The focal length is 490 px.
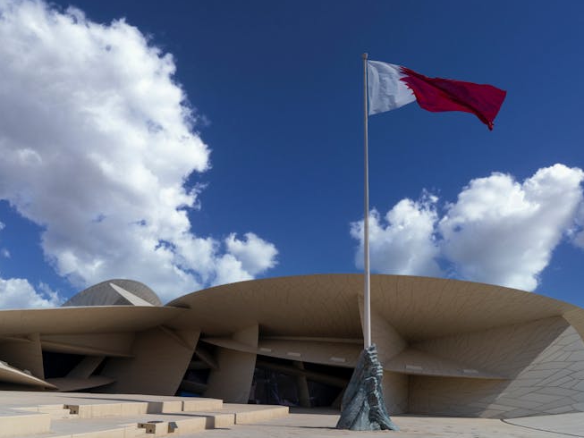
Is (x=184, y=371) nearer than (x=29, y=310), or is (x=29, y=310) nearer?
(x=29, y=310)

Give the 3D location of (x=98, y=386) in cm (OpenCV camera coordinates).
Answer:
(-1203, 1044, 3016)

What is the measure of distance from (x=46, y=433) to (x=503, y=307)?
1967 centimetres

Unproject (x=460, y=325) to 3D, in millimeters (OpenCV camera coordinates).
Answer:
(8126, 5176, 23982)

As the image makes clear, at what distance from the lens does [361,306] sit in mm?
22254

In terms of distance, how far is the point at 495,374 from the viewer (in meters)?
22.0

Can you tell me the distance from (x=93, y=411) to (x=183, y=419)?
221 cm

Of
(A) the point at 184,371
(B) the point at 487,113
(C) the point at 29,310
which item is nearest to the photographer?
(B) the point at 487,113

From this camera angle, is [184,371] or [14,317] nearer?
[14,317]

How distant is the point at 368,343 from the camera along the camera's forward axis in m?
13.0

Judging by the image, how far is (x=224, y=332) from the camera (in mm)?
29595

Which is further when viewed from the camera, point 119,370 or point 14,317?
point 119,370

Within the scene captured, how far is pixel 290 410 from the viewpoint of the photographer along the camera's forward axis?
80.1ft

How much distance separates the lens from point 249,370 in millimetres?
27549

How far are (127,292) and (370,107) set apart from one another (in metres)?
22.8

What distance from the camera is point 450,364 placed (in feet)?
77.7

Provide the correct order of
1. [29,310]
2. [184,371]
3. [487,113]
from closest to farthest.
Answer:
[487,113] → [29,310] → [184,371]

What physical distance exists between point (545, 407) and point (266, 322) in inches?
546

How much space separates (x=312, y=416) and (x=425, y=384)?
7267 mm

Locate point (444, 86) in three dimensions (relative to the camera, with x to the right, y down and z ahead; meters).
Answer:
(4.16, -3.61, 13.48)

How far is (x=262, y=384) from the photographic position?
37579mm

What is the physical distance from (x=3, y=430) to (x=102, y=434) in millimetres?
1445

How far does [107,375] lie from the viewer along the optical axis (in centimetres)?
3098
